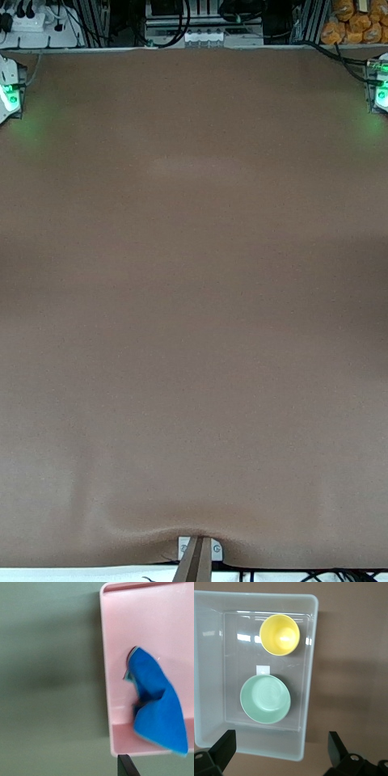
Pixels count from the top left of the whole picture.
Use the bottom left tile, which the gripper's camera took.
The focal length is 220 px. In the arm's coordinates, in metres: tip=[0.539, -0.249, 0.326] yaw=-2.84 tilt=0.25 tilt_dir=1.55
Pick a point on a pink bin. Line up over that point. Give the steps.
Pink bin: pixel (162, 612)
Spot straight below the gripper: (74, 656)
Gap right in the image ≈ 0.176 m
Gap up in the image ≈ 0.090 m
Image right, in the arm's axes = (cos(yaw), sin(yaw)) = (cos(-2.84), sin(-2.84)) = (-0.955, -0.297)
Image up, in the arm's axes = (-sin(yaw), cos(yaw)) = (0.297, -0.955)
Move = gap right * image right + gap up * image up = 0.176 * (-0.955, -0.297) + 0.090 * (0.297, -0.955) = (-0.141, -0.138) m
Goal = tip + move = (0.539, -0.249) + (-0.141, -0.138) = (0.398, -0.387) m
Distance to move = sqrt((-0.141)^2 + (-0.138)^2) = 0.197 m
Lined up already (within 0.02 m)? 0.197 >= 0.02, so no
